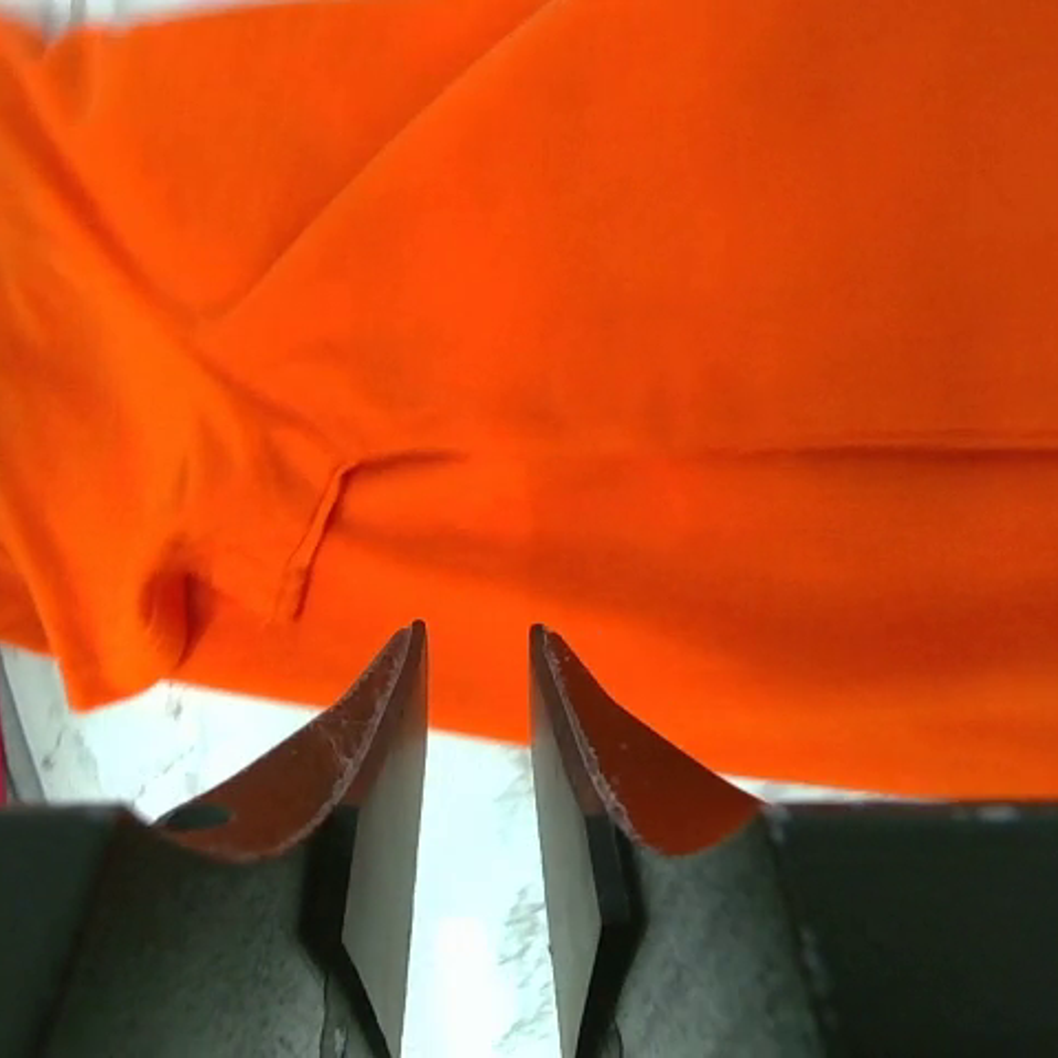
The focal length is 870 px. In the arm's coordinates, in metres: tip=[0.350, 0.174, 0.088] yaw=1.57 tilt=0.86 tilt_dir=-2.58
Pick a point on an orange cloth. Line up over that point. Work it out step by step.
Orange cloth: at (739, 342)
Spot straight below the gripper: (620, 579)
Gap right in the picture ≈ 0.027 m
Gap up in the picture ≈ 0.053 m
Picture right, in the arm's axes = (cos(yaw), sin(yaw)) = (cos(1.57), sin(1.57)) = (0.001, 1.000)
Picture up, in the arm's axes = (-sin(yaw), cos(yaw)) = (-1.000, 0.001)
Move = gap right × picture right + gap up × picture up = 0.027 × (0.001, 1.000) + 0.053 × (-1.000, 0.001) = (-0.053, 0.027) m
New position = tip + move = (0.350, 0.174) + (-0.053, 0.027) = (0.297, 0.201) m
Length of the move = √((-0.053)² + 0.027²) = 0.059 m
Already lined up (within 0.02 m)? 0.059 ≥ 0.02, so no
